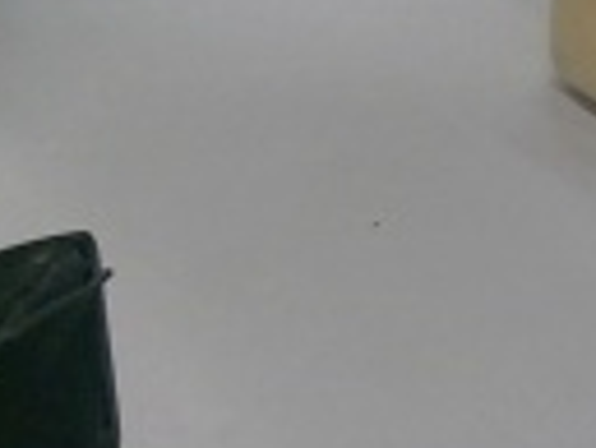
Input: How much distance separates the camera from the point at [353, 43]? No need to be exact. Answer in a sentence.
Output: The point at [353, 43] has a depth from the camera of 14 inches.
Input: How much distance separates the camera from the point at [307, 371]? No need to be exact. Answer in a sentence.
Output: The point at [307, 371] has a depth from the camera of 9 inches.
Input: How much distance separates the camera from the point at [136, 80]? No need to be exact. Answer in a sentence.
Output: The point at [136, 80] has a depth from the camera of 13 inches.
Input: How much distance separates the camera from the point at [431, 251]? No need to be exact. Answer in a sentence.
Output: The point at [431, 251] has a depth from the camera of 10 inches.
